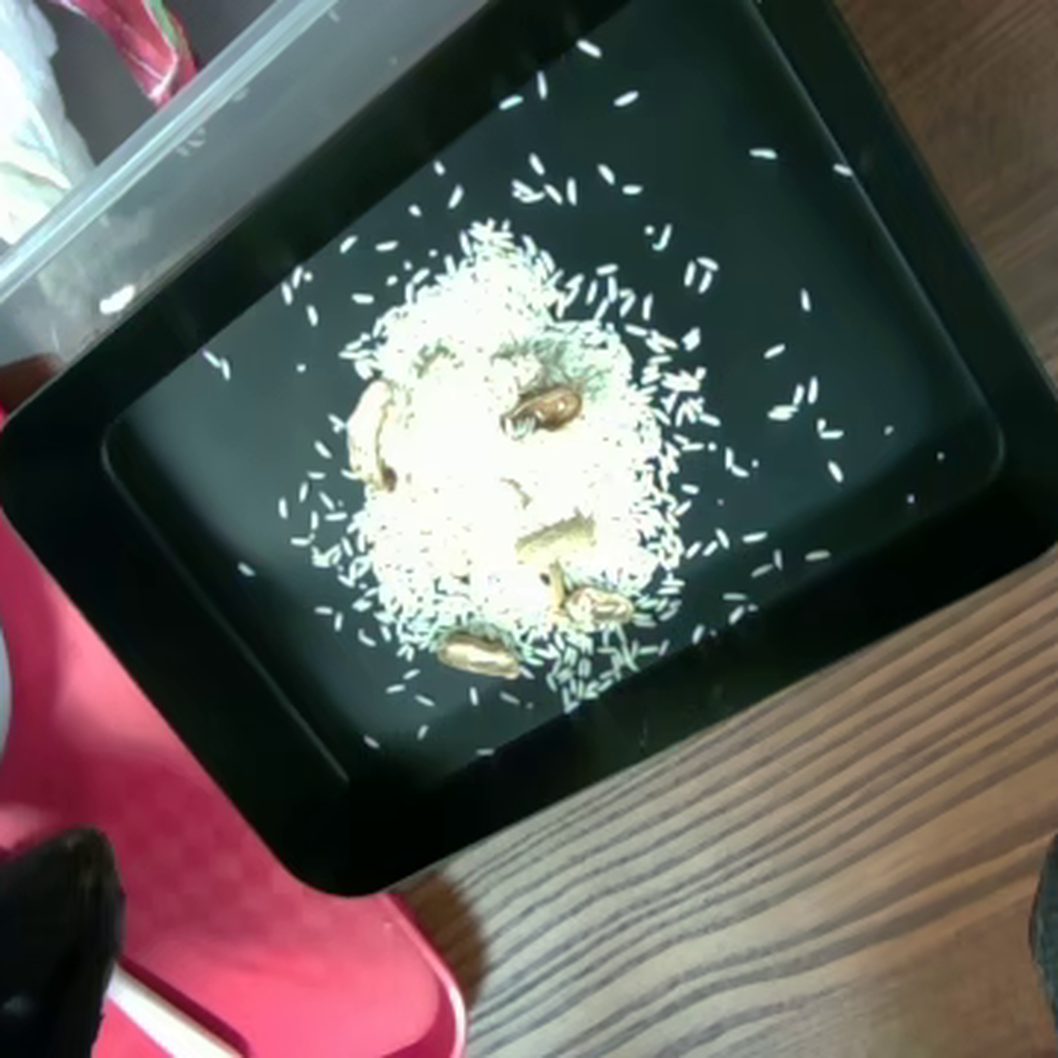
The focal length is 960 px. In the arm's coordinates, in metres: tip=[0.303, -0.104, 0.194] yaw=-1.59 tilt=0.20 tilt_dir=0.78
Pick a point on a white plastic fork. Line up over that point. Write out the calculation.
White plastic fork: pixel (136, 1000)
Spot straight below the gripper: (677, 452)
Offset right in the picture ≈ -0.209 m
Offset up in the picture ≈ -0.232 m
Picture right, in the arm's axes = (cos(yaw), sin(yaw)) = (cos(-1.59), sin(-1.59)) = (-0.019, -1.000)
Picture up, in the arm's axes = (-sin(yaw), cos(yaw)) = (1.000, -0.019)
Move = offset right × picture right + offset up × picture up = -0.209 × (-0.019, -1.000) + (-0.232) × (1.000, -0.019) = (-0.228, 0.213) m
Target = tip + move = (0.303, -0.104) + (-0.228, 0.213) = (0.075, 0.109) m
Length of the move = √((-0.228)² + 0.213²) = 0.312 m
Lined up to begin with (within 0.02 m)? 0.312 ≥ 0.02, so no
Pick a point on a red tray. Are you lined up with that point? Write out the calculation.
Red tray: pixel (307, 971)
Spot straight below the gripper: (677, 452)
Offset right in the picture ≈ -0.138 m
Offset up in the picture ≈ -0.216 m
Picture right, in the arm's axes = (cos(yaw), sin(yaw)) = (cos(-1.59), sin(-1.59)) = (-0.019, -1.000)
Picture up, in the arm's axes = (-sin(yaw), cos(yaw)) = (1.000, -0.019)
Move = offset right × picture right + offset up × picture up = -0.138 × (-0.019, -1.000) + (-0.216) × (1.000, -0.019) = (-0.213, 0.142) m
Target = tip + move = (0.303, -0.104) + (-0.213, 0.142) = (0.090, 0.038) m
Length of the move = √((-0.213)² + 0.142²) = 0.256 m
Lined up (within 0.02 m)? 0.256 ≥ 0.02, so no
